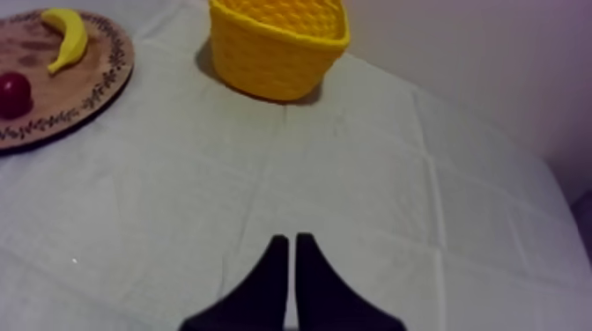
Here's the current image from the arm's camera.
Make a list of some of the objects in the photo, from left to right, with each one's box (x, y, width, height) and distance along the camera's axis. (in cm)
- round wooden board: [0, 10, 134, 144]; 29.8 cm
- yellow banana: [41, 8, 47, 67]; 34.1 cm
- yellow basket: [210, 0, 140, 100]; 36.5 cm

